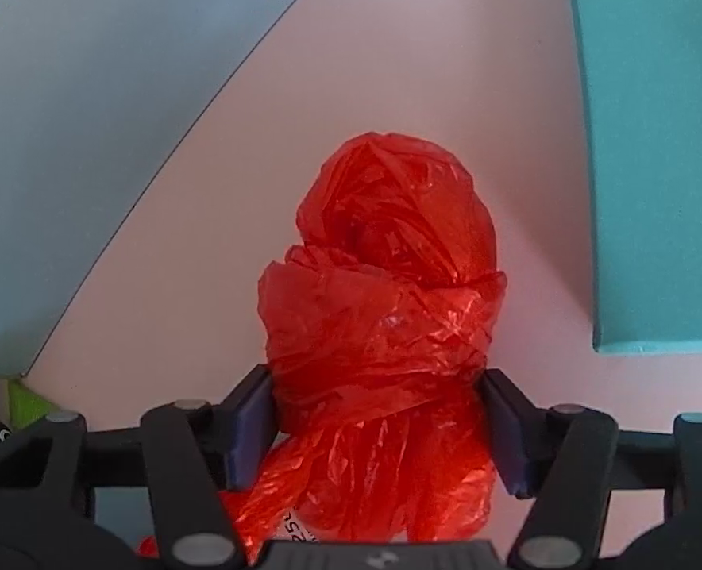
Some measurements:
I want to know how far the point at 579,206 is from the point at 24,160. I need it in inches. -> 10.6
Estimate the true distance between the point at 129,194 and the point at 468,213. I need it in inches. -> 10.1
Estimate how far from the lens the point at 468,213 is. I need it in inches. -> 4.9
